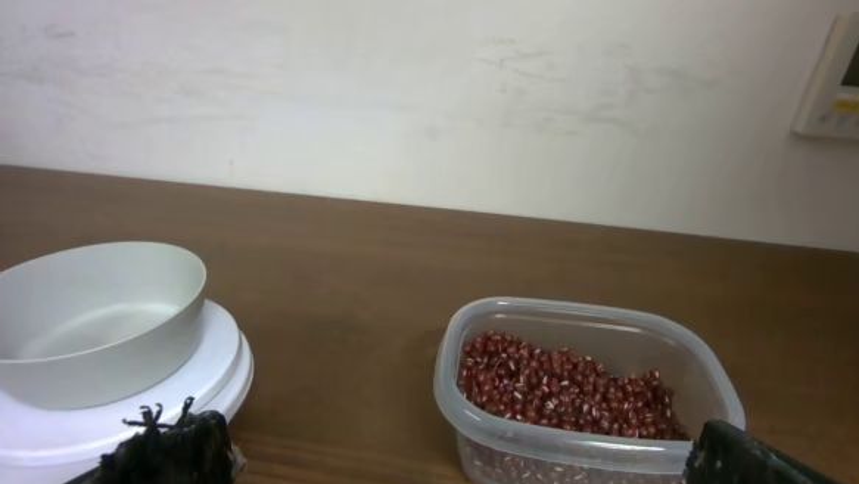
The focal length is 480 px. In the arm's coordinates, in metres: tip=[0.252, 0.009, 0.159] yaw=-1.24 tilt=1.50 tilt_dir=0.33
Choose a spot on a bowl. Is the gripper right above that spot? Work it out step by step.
Bowl: pixel (99, 301)
Spot straight below the gripper: below the image
Error right in the image: about -0.240 m
Error up in the image: about 0.198 m
Image right, in the arm's axes = (cos(yaw), sin(yaw)) = (cos(-1.24), sin(-1.24)) = (0.325, -0.946)
Image up, in the arm's axes = (-sin(yaw), cos(yaw)) = (0.946, 0.325)
Move = error right * image right + error up * image up = -0.240 * (0.325, -0.946) + 0.198 * (0.946, 0.325) = (0.109, 0.291) m
Goal = tip + move = (0.252, 0.009) + (0.109, 0.291) = (0.361, 0.300) m
Distance to move = sqrt(0.109^2 + 0.291^2) = 0.311 m
Lined up (within 0.02 m)? 0.311 >= 0.02, so no
